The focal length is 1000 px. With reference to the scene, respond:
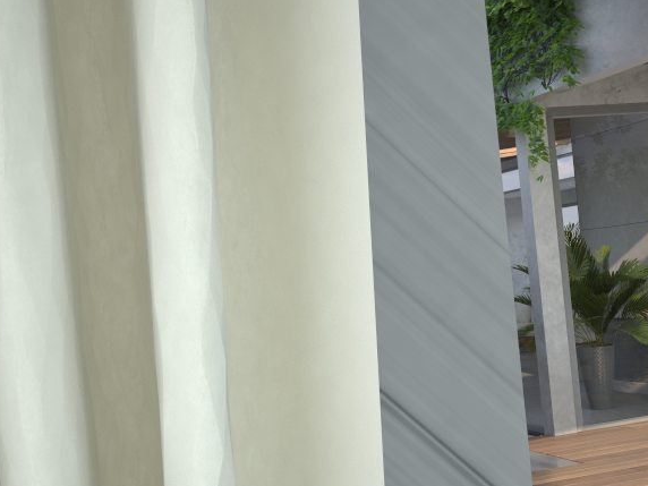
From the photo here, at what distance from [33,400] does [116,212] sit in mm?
159

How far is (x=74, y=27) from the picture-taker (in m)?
0.63

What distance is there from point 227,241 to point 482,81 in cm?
27

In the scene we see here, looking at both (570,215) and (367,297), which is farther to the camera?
(570,215)

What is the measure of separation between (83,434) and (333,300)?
0.56ft

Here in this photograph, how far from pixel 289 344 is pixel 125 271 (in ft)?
0.38

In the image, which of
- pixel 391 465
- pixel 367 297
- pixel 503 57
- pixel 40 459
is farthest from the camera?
pixel 503 57

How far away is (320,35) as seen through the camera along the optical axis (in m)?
0.62

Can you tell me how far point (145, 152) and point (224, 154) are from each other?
10 cm

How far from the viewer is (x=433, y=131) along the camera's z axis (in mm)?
788

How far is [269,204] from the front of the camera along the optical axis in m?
0.65

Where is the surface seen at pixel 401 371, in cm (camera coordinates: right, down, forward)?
(6, 10, 77)

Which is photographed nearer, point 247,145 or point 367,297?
point 367,297

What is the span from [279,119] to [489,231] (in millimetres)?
231

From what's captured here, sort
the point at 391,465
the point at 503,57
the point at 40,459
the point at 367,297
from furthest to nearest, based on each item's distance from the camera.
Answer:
the point at 503,57, the point at 391,465, the point at 367,297, the point at 40,459

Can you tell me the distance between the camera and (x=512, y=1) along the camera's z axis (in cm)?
748

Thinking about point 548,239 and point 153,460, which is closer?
point 153,460

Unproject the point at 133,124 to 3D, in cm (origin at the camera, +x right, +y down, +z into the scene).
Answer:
(-12, -7, 62)

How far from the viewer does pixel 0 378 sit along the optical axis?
53cm

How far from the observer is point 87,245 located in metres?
0.63

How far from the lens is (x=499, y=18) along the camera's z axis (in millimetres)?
8217

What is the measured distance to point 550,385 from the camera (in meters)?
8.19

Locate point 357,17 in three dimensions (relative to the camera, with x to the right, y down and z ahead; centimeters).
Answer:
(2, -13, 59)
